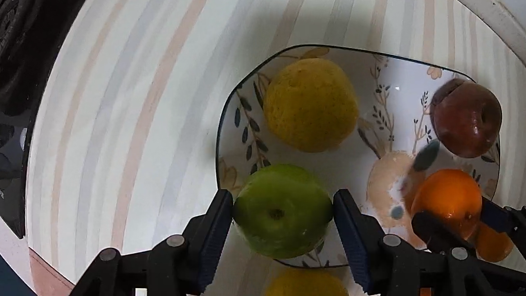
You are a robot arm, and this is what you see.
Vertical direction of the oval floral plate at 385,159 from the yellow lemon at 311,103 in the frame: down
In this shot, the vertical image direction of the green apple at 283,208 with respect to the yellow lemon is down.
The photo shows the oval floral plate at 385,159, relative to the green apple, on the right.
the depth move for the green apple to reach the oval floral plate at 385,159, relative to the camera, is farther
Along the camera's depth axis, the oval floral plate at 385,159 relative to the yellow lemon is farther.
